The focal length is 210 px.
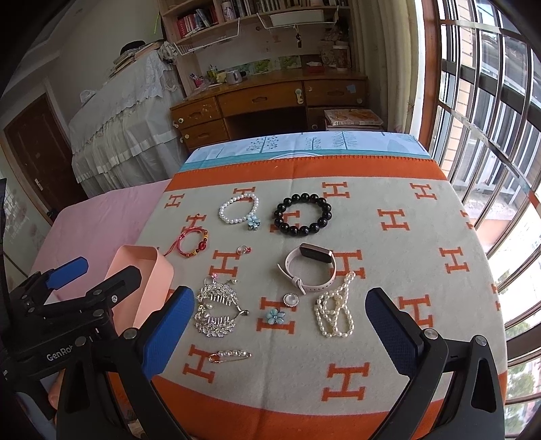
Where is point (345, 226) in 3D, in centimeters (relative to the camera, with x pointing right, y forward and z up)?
(9.9, 30.2, 1.0)

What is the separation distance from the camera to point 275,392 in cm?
17.8

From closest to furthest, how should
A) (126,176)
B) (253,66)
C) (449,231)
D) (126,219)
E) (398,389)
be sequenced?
(398,389) < (449,231) < (126,219) < (253,66) < (126,176)

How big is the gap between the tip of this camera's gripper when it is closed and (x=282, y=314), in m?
0.122

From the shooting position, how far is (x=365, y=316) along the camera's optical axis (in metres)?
0.215

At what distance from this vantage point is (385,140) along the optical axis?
1.470ft

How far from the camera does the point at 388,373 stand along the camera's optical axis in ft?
0.544

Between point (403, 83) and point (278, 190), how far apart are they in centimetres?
58.9

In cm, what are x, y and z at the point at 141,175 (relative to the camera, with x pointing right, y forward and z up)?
(-111.1, 134.4, 46.2)

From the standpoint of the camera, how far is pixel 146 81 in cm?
89.8

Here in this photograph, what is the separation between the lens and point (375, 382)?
163mm

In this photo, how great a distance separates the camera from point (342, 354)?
193mm

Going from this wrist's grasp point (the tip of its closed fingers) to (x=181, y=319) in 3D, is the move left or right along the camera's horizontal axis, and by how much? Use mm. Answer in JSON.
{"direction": "left", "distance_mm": 51}

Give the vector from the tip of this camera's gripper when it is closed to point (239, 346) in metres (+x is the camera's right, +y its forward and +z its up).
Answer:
(-0.050, 0.090, -0.100)

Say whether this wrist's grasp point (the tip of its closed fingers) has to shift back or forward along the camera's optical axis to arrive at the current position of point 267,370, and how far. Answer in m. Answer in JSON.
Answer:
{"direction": "forward", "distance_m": 0.067}

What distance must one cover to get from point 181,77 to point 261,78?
620 mm

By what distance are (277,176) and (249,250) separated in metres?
0.181

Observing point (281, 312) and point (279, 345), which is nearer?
point (279, 345)

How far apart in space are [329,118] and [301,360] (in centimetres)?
91.0

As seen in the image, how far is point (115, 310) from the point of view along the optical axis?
0.266 m

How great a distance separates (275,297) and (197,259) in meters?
0.146

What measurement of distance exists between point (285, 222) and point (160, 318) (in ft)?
0.873

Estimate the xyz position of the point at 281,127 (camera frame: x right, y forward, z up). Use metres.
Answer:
(0.010, 1.212, 0.680)

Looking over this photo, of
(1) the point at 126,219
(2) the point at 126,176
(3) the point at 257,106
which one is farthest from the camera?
(2) the point at 126,176

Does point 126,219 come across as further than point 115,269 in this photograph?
Yes

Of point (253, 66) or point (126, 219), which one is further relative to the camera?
point (253, 66)

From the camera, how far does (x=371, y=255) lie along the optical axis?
0.864ft
